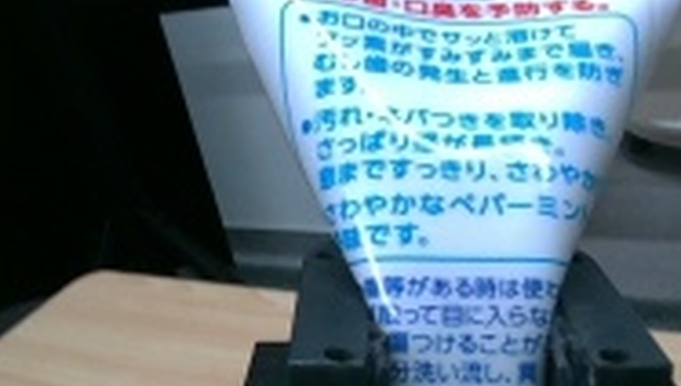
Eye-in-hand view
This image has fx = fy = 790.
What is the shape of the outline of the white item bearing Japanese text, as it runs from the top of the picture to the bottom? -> Tapered, narrowing downward
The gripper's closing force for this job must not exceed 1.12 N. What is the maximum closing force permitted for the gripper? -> 1.12 N
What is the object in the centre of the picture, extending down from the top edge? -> It is a white tube of toothpaste.
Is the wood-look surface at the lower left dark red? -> No, the wood-look surface at the lower left is light tan.
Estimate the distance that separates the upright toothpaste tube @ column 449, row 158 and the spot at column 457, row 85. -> The distance from the upright toothpaste tube @ column 449, row 158 to the spot at column 457, row 85 is 0.009 meters.
